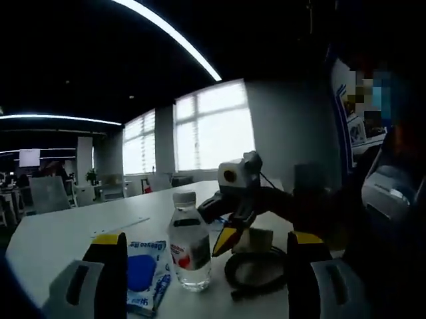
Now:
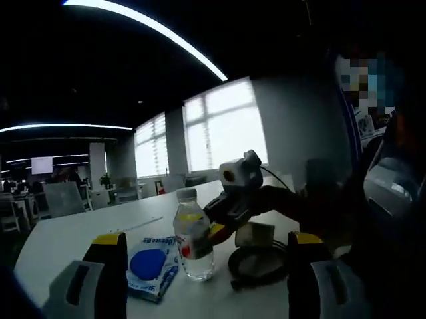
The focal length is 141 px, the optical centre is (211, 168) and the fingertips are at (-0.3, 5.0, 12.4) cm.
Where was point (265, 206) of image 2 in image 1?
[261, 208]
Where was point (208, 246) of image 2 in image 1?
[206, 255]
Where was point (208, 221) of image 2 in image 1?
[205, 226]
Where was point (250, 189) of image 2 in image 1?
[252, 190]
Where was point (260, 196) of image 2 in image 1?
[262, 198]
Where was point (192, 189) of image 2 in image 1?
[187, 191]
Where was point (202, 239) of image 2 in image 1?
[200, 248]
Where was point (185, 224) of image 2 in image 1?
[182, 231]
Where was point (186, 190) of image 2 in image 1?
[184, 193]
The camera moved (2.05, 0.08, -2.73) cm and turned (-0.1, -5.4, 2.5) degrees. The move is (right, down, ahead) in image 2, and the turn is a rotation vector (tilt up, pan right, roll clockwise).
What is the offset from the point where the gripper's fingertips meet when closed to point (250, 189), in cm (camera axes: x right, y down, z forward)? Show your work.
Same point in image 1: (252, 190)
Lens distortion: small
Corrected for the turn = (252, 190) rotated by (0.1, 5.4, -2.5) degrees = (268, 188)
Parallax in x = 268 − 250 = 18 px
Pixels from centre = 268 − 211 = 57 px
Depth = (focal length × move right − pixels from centre × move ahead) / parallax = (141 × 2.05 − 57 × (-2.73)) / 18 = (289.05 − (-155.61)) / 18 = 444.66 / 18 = 24.7 cm
Right of the camera ≈ 7.1 cm
Down from the camera ≈ 3.7 cm
From the fingertips = (right, down, depth) − fingertips = (7.1, 3.7, 24.7) − (-0.3, 5.0, 12.4) = (7.4, -1.3, 12.3) cm
Between the fingers? no
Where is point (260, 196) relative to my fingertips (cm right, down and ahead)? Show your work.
Same point in image 1: (262, 198)
Lens distortion: small
Corrected for the turn = (262, 198) rotated by (0.1, 5.4, -2.5) degrees = (279, 196)
Parallax in x = 279 − 260 = 19 px
Pixels from centre = 279 − 211 = 68 px
Depth = (focal length × move right − pixels from centre × move ahead) / parallax = (141 × 2.05 − 68 × (-2.73)) / 19 = (289.05 − (-185.64)) / 19 = 474.69 / 19 = 25.0 cm
Right of the camera ≈ 9.2 cm
Down from the camera ≈ 5.2 cm
From the fingertips = (right, down, depth) − fingertips = (9.2, 5.2, 25.0) − (-0.3, 5.0, 12.4) = (9.5, 0.2, 12.6) cm
Between the fingers? no
